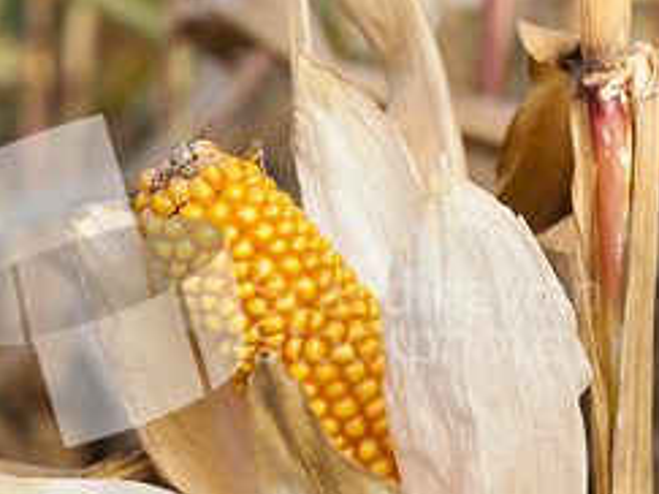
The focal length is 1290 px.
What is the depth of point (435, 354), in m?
0.36
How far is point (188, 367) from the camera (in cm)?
40.8
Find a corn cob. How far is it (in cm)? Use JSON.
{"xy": [269, 289], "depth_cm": 39.0}
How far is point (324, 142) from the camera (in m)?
0.44
